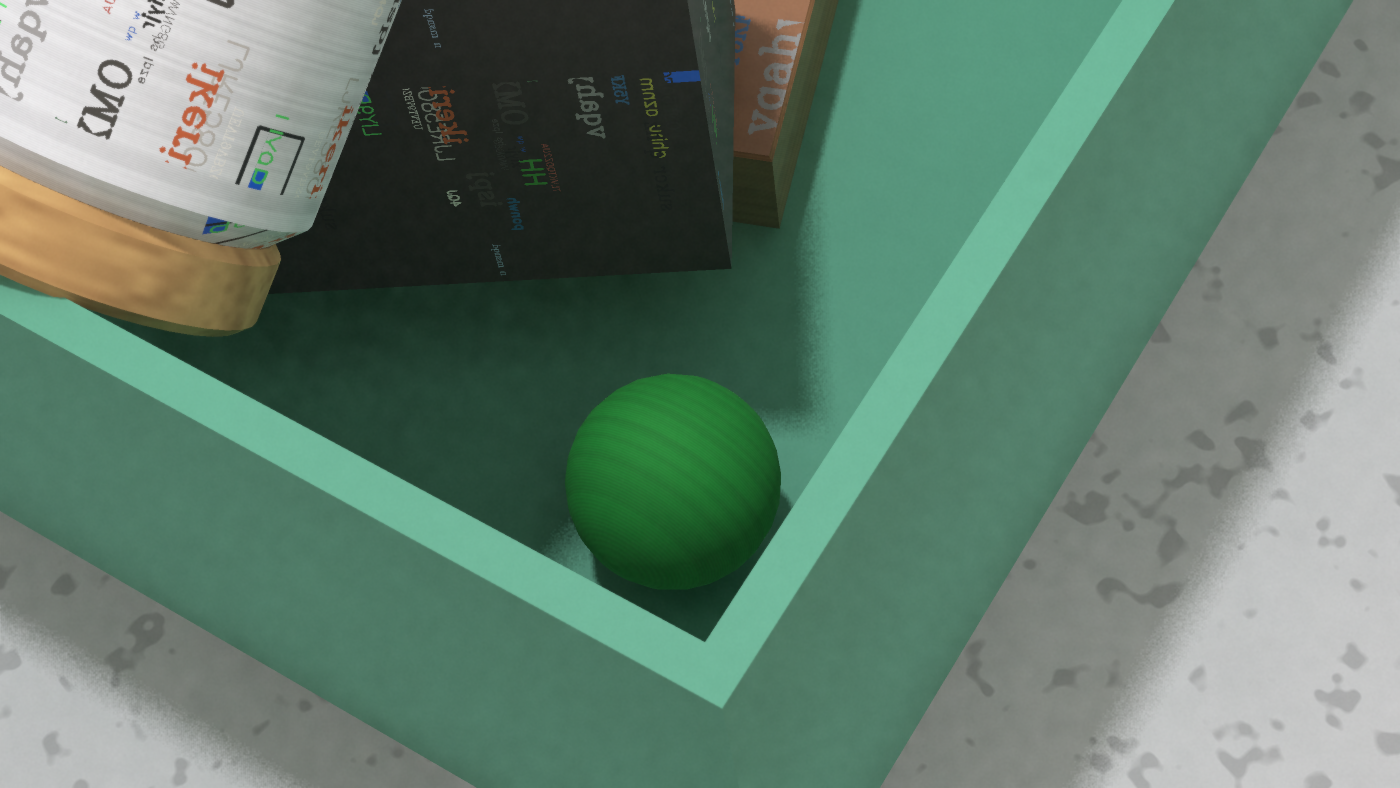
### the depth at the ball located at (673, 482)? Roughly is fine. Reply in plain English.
The camera sees the ball located at (673, 482) at a depth of 0.44m.

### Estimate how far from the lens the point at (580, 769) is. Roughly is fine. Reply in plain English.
The point at (580, 769) lies at roughly 0.40m from the camera.

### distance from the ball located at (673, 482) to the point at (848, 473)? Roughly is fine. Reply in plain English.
A straight line from the ball located at (673, 482) to the point at (848, 473) would be 0.09m long.

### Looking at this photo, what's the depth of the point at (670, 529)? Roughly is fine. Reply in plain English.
The point at (670, 529) lies at roughly 0.44m from the camera.

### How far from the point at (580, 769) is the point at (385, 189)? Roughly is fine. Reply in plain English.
The direct distance between the point at (385, 189) and the point at (580, 769) works out to 0.11m.

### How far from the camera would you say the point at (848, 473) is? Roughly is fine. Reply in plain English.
The point at (848, 473) lies at roughly 0.35m from the camera.

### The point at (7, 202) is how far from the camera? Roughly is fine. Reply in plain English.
The depth of the point at (7, 202) is 0.37m.

